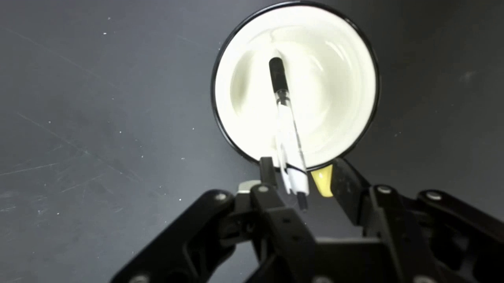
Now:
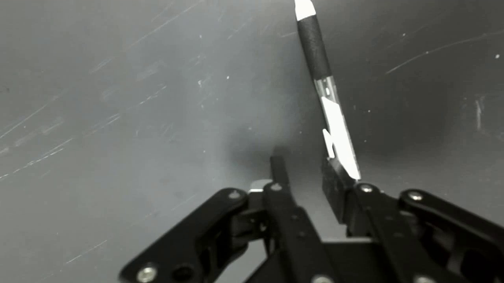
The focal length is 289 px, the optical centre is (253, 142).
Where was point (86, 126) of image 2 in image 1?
out of view
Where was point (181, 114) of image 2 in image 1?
[20, 224]
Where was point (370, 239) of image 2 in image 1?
on the gripper
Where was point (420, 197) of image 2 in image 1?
on the gripper
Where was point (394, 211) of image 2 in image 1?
on the gripper
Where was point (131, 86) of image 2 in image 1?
out of view
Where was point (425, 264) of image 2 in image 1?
on the gripper
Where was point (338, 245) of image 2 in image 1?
on the gripper
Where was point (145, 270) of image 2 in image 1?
on the gripper
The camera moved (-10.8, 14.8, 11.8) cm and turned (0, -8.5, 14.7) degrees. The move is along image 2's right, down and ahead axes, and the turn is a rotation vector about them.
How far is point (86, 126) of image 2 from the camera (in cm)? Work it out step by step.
In image 1: out of view, so can't triangulate
Depth ~ 20.3 cm
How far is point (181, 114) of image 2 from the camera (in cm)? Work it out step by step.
In image 1: (20, 224)
Lens distortion: small
Without the rotation = (20, 224) rotated by (0, 8.5, -14.7) degrees = (108, 263)
Shift in y = 263 - 114 = 149 px
Pixels from centre = 263 - 142 = 121 px
Depth = (focal length * move down - pixels from centre * move ahead) / shift = (289 * 14.8 - 121 * 11.8) / 149 = (4277.2 - 1427.8) / 149 = 2849.4 / 149 = 19.1 cm
